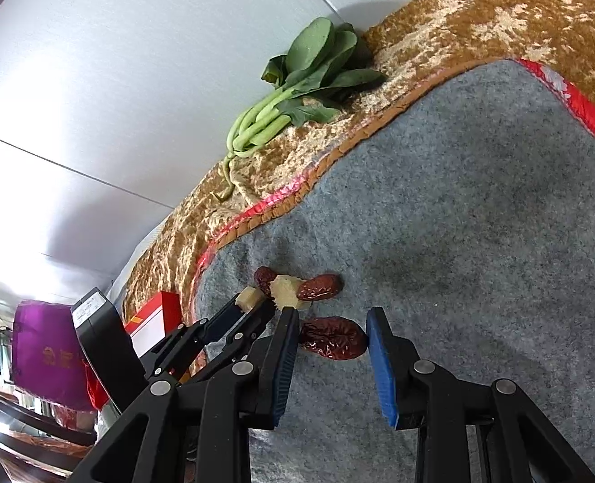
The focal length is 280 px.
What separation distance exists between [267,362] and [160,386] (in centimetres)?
3.6

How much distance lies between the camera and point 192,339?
0.714 feet

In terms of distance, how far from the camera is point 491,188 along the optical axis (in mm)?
127

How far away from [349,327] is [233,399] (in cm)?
6.1

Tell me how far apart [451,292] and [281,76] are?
24.8cm

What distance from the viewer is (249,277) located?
25.9 centimetres

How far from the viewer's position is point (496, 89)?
0.394ft

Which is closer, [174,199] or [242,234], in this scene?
[242,234]

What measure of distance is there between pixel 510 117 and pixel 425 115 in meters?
0.057

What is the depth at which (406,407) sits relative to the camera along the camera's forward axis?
6.2cm

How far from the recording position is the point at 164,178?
15.24 inches

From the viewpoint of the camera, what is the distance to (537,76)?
9.9 cm

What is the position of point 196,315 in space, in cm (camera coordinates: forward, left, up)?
(29.6, 11.7, -8.3)

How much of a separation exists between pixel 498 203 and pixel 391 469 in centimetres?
16.9

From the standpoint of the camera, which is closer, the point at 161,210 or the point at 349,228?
the point at 349,228

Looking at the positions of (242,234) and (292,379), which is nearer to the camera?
(292,379)

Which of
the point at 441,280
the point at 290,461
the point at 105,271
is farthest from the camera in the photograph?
the point at 105,271

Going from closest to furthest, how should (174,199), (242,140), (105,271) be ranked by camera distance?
1. (242,140)
2. (174,199)
3. (105,271)

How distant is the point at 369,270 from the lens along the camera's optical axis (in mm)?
176

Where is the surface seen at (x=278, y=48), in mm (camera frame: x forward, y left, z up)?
(237, 25, 198)

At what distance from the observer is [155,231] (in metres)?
0.477

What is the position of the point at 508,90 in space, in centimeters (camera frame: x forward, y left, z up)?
(11.5, -12.6, 9.4)

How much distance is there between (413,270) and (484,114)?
11.0cm
